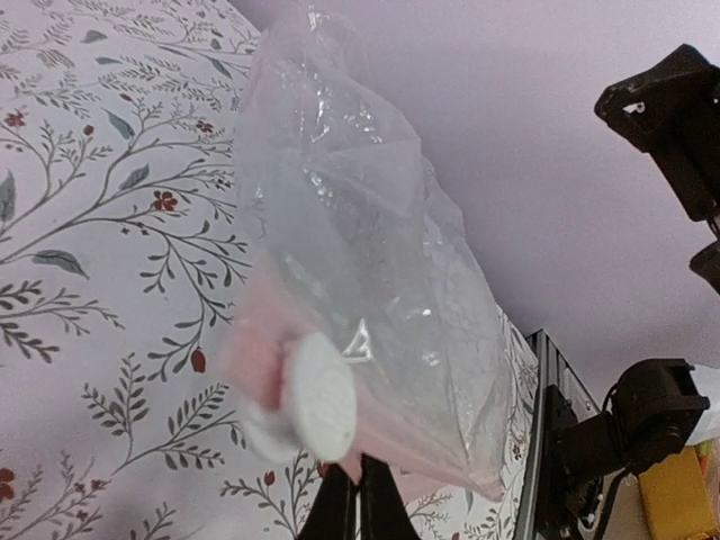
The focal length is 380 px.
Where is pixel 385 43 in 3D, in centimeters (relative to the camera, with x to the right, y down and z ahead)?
(3.8, -29.3, 44.9)

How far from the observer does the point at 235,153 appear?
26.2cm

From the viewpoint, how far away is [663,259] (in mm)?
401

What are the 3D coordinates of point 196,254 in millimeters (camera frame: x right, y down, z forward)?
(-84, -5, 190)

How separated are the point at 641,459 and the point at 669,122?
0.865 ft

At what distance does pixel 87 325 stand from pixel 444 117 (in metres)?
0.452

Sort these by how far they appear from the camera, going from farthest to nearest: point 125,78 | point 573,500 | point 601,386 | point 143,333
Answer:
point 601,386, point 573,500, point 125,78, point 143,333

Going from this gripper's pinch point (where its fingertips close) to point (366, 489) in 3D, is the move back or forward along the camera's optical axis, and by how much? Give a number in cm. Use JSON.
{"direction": "back", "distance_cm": 2.3}

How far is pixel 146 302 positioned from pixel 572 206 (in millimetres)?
471

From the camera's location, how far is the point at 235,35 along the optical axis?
1.297 ft

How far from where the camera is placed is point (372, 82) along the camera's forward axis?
476 mm

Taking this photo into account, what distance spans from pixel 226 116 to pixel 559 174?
38.6 cm

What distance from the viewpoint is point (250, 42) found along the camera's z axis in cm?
40.9

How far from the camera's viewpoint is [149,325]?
15.0 cm

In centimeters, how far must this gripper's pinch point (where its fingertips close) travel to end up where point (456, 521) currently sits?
15.9

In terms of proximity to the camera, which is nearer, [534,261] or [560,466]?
[560,466]

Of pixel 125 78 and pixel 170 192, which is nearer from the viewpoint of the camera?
pixel 170 192

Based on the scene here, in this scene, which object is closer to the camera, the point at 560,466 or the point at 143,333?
the point at 143,333

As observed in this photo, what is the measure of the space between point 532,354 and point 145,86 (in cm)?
48.4

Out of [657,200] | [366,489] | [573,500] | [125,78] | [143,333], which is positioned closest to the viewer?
[366,489]

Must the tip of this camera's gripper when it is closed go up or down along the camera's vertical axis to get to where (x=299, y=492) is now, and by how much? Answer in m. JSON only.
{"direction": "down", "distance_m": 0.050}

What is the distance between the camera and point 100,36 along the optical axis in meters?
0.227

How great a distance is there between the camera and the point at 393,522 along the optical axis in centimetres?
5.9

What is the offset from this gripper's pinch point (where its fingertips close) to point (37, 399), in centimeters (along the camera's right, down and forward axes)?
(-11.5, -0.3, 0.5)

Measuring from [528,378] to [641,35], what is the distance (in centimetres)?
43.5

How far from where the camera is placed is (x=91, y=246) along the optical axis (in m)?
0.149

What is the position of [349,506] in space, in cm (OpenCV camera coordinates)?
(-0.1, 4.8, 6.6)
